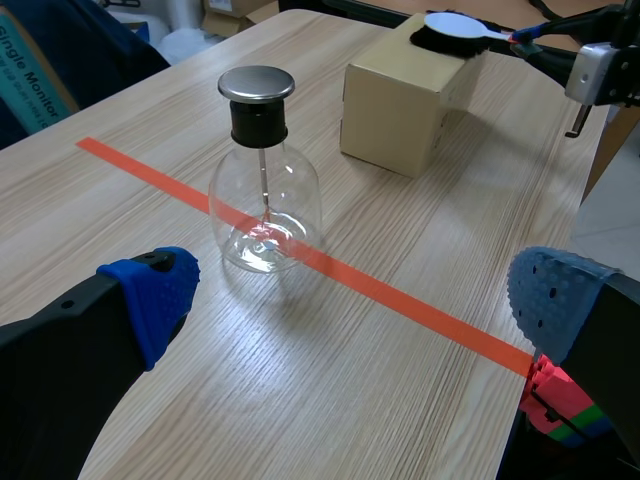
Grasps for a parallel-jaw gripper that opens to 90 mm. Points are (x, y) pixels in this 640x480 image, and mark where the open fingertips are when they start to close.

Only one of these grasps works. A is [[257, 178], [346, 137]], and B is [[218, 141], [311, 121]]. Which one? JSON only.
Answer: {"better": "B", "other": "misses"}

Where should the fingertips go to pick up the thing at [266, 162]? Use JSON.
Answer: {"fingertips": [[220, 139], [298, 107]]}

